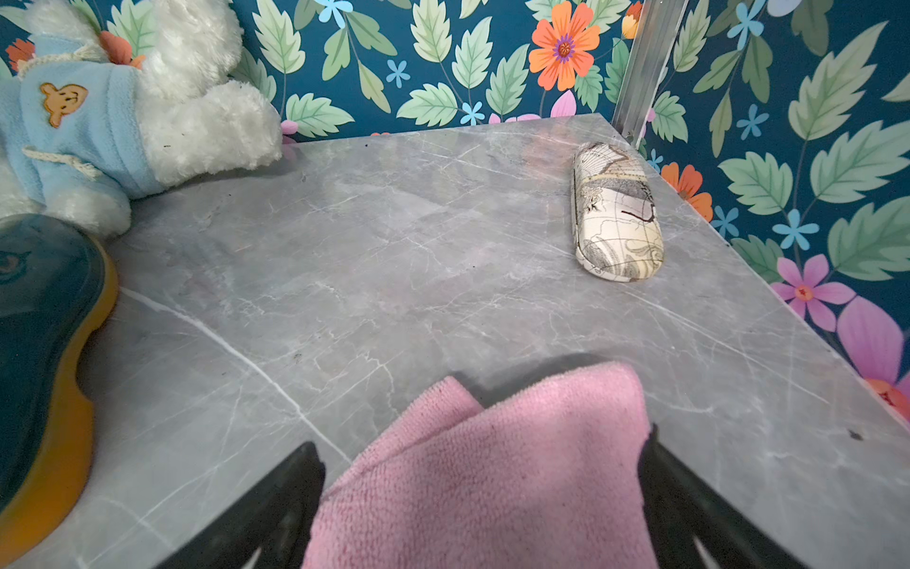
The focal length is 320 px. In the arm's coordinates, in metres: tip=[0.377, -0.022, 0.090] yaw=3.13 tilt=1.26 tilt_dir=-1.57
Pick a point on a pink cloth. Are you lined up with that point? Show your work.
Pink cloth: at (507, 484)
Where the gripper would land if it went straight down: (472, 500)
Error right in the image ≈ 0.014 m
Error up in the image ≈ 0.005 m
Image right, in the arm's axes = (cos(yaw), sin(yaw)) = (cos(3.13), sin(3.13)) = (-1.000, 0.012)
Image up, in the arm's axes = (-sin(yaw), cos(yaw)) = (-0.012, -1.000)
Move = error right · image right + error up · image up = 0.014 · (-1.000, 0.012) + 0.005 · (-0.012, -1.000) = (-0.014, -0.005) m
Target = tip + move = (0.377, -0.022) + (-0.014, -0.005) = (0.363, -0.027) m
Distance to move = √((-0.014)² + (-0.005)²) = 0.015 m
Lined up (within 0.02 m)? 0.015 < 0.02, so yes
